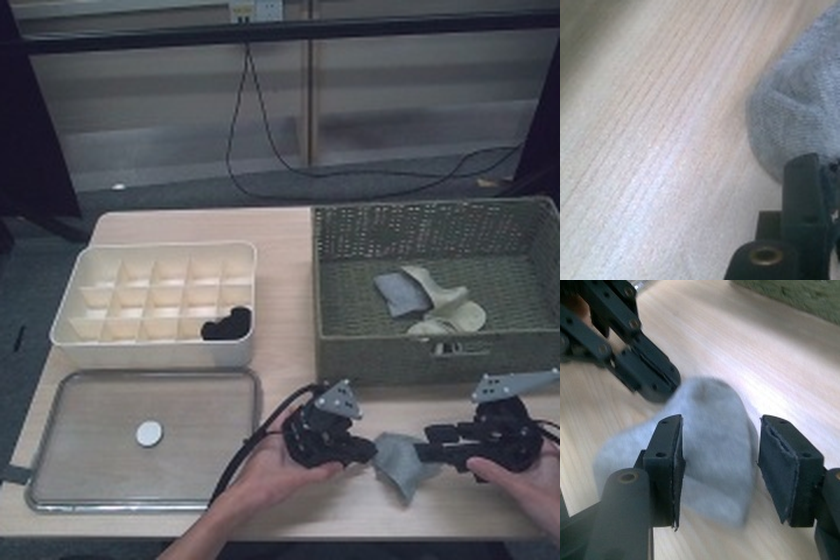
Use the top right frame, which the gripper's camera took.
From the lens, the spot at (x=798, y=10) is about 14.6 cm away.
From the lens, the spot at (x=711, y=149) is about 11.8 cm away.
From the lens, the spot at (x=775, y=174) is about 10.5 cm away.
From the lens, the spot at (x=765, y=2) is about 14.7 cm away.
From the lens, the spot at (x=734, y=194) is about 11.2 cm away.
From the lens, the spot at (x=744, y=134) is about 11.6 cm away.
